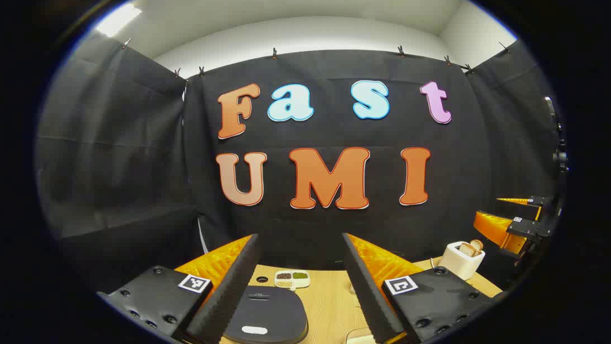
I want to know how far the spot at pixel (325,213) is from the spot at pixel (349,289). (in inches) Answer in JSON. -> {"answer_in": 17.0}
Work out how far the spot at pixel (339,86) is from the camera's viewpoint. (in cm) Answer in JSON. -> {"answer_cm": 79.7}
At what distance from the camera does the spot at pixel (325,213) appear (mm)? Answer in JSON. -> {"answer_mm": 819}
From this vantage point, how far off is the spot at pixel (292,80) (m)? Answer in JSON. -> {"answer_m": 0.863}
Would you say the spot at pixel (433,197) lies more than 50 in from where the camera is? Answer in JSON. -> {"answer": false}
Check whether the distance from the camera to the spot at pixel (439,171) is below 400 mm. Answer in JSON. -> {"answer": false}
